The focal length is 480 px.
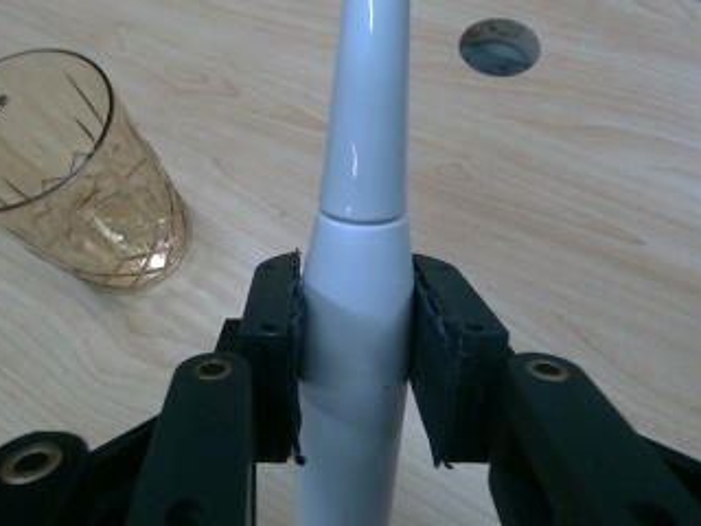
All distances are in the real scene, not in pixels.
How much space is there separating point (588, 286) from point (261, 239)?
17.0cm

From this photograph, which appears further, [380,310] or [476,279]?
[476,279]

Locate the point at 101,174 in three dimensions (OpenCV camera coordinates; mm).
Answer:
(-94, -33, 172)

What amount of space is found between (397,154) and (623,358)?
7.90 inches

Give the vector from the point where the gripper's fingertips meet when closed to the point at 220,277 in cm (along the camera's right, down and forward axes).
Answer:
(-7.1, 0.1, 14.1)

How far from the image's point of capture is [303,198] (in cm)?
27.1

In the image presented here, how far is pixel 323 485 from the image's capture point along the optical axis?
103 mm

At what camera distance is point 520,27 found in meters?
0.316

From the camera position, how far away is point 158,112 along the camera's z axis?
0.980ft

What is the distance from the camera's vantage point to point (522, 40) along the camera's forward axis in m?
0.317

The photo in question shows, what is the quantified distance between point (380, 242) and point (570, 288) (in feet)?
0.631

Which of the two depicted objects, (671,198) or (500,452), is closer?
(500,452)

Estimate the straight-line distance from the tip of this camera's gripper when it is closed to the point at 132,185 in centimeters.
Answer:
12.7

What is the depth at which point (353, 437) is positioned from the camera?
0.095 metres

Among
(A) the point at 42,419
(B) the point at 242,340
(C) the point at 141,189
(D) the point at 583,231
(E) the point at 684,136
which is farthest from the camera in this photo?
(E) the point at 684,136

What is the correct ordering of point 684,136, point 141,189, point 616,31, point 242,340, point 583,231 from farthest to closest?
1. point 616,31
2. point 684,136
3. point 583,231
4. point 141,189
5. point 242,340

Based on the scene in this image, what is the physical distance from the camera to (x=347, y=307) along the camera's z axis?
8.7 cm

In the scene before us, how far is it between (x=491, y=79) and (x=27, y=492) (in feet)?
1.014

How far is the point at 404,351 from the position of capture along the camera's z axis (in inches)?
3.69

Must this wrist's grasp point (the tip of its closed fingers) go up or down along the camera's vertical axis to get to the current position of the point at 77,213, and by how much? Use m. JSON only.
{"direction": "up", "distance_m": 0.025}

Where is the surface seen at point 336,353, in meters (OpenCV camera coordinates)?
(-0.003, 0.017, 0.090)

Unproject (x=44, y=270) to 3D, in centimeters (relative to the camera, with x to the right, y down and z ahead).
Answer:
(-17.5, 0.4, 25.8)

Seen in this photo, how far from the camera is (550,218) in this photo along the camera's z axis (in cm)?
26.1

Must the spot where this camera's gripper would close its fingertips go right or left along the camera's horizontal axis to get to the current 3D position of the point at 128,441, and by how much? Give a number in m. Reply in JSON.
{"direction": "left", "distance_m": 0.031}

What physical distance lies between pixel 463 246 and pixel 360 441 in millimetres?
176

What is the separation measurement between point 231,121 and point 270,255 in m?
0.097

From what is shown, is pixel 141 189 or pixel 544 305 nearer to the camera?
pixel 141 189
